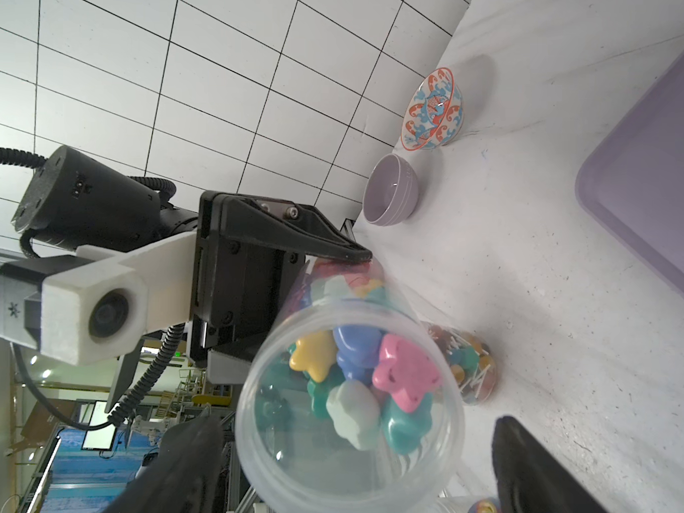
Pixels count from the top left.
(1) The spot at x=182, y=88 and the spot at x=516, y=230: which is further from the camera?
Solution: The spot at x=182, y=88 is more distant.
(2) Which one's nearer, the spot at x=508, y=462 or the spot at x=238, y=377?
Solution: The spot at x=508, y=462, I think.
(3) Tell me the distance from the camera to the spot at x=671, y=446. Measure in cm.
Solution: Roughly 22.6 centimetres.
